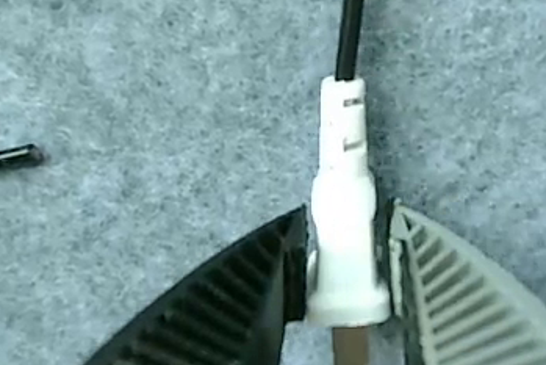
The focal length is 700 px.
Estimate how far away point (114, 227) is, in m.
0.142
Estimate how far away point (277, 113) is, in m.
0.128
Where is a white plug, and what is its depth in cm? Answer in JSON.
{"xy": [349, 296], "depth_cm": 11.9}
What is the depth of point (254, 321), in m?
0.096
